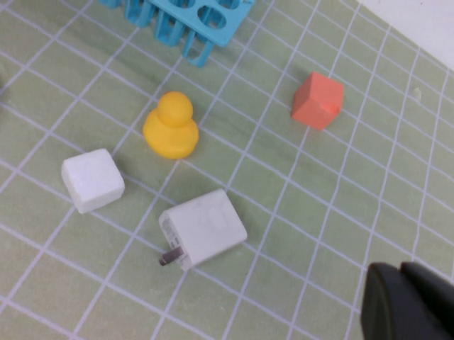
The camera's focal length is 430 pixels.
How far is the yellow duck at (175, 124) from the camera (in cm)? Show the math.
True size ~ 4.9 cm
Edges: (156, 152), (191, 104)
Size in the image = sqrt((191 - 156)**2 + (152 - 104)**2) = 59 px
Distance = focal length * true size / size in the image = 430 * 4.9 / 59 = 35.7 cm
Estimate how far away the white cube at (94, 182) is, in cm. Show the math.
True size ~ 4.1 cm
Edges: (81, 154), (104, 204)
Size in the image = sqrt((104 - 81)**2 + (204 - 154)**2) = 55 px
Distance = focal length * true size / size in the image = 430 * 4.1 / 55 = 32.1 cm
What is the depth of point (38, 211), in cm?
31.0
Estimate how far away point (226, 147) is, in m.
0.392
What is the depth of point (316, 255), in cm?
38.0
